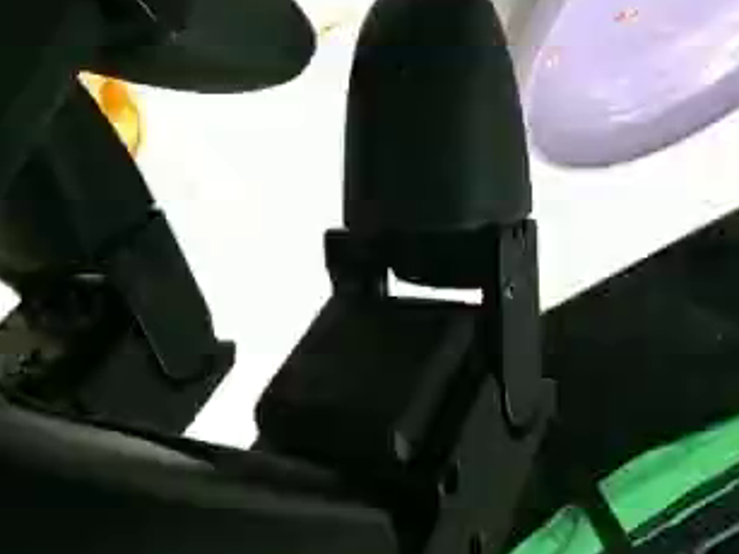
From the lens, the surface at 651,367 is about 87.6 centimetres away.
From the surface at 622,454 to the surface at 273,331 it is 49.2 centimetres.
Of the two, the surface at 622,454 and the surface at 655,13, the one nearest the camera is the surface at 655,13.
The direct distance between the surface at 651,367 and the surface at 655,13 works out to 55.9 centimetres.
Given the surface at 732,32 and the surface at 646,451, the farther one from the lens is the surface at 646,451.
Measured from the camera, the surface at 273,331 is 45.9 centimetres away.
The camera sees the surface at 694,78 at a depth of 42.3 centimetres.
